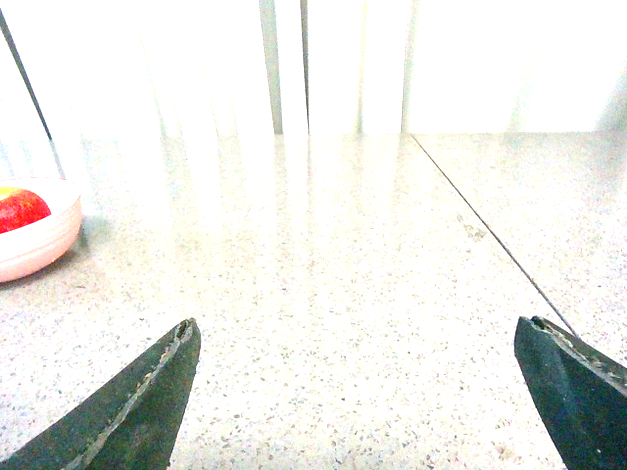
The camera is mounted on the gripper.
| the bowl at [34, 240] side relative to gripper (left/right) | Left. |
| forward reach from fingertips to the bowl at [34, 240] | 0.192 m. |
